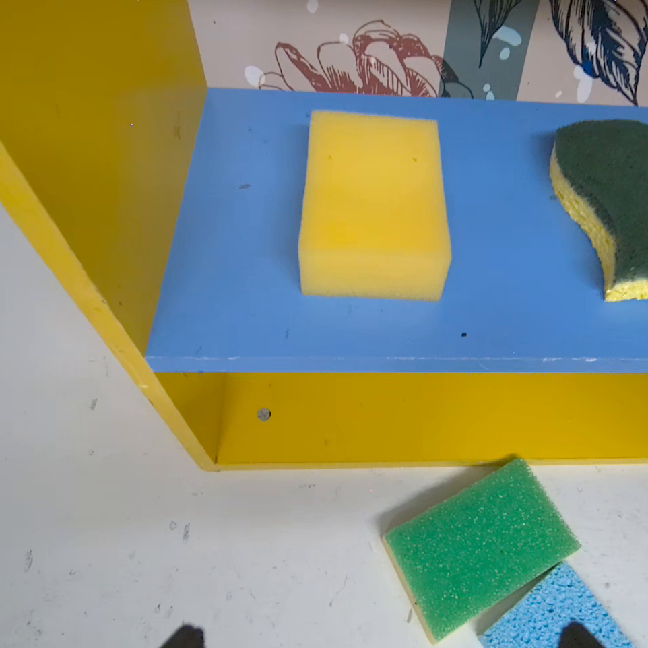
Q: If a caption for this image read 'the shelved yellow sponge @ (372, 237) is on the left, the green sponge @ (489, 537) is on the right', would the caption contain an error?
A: no
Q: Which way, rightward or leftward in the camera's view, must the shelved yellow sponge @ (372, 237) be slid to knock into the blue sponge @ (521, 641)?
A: rightward
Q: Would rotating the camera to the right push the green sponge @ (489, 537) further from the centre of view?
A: no
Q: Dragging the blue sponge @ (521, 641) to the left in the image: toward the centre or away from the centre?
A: toward the centre
